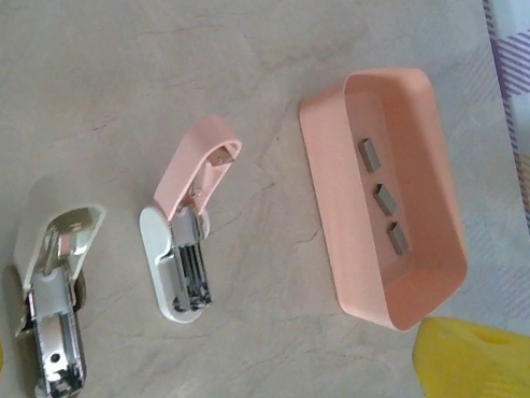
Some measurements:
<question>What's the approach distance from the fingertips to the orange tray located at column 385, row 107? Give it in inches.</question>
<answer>Roughly 11.7 in</answer>
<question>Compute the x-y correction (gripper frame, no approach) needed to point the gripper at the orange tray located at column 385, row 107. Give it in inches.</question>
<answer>Right: 6.4 in, down: 1.3 in</answer>
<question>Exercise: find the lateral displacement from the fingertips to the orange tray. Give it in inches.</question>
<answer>Right: 6.4 in</answer>
